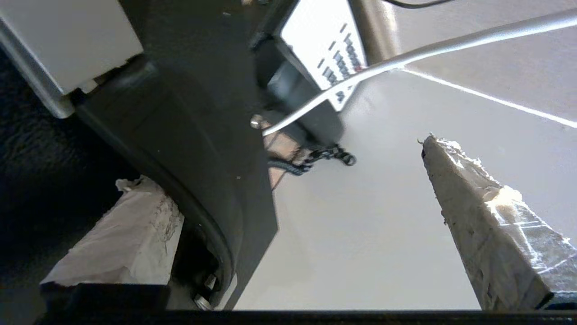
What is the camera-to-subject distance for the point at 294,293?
0.401m

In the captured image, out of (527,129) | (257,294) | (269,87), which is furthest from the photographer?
(257,294)

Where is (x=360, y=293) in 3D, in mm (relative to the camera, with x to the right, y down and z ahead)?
(87, 160, 362)

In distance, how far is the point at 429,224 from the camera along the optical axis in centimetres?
34.8

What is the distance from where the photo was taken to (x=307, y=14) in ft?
0.896

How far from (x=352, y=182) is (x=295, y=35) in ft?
0.703

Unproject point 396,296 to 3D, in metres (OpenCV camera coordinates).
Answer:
(0.125, 0.155, 0.343)

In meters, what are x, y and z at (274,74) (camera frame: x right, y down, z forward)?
(-0.014, -0.076, 0.249)

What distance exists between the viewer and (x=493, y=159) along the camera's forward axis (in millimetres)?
336

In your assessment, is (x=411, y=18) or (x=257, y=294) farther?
(x=257, y=294)

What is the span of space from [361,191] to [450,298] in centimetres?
15.7

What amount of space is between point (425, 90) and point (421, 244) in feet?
0.665

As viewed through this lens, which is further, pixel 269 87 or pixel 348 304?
pixel 348 304

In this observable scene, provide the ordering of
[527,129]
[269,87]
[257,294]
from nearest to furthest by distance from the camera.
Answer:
[269,87]
[527,129]
[257,294]

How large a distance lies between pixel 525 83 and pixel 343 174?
0.225m

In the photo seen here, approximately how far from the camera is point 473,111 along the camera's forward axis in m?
0.355

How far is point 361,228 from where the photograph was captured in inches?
15.11

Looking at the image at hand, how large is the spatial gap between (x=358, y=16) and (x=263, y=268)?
0.358m

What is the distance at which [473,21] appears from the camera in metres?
0.257

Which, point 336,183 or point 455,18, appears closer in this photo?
point 455,18

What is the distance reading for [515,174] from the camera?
0.323 m

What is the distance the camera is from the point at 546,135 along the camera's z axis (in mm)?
318

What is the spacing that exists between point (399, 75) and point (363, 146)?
0.116 m
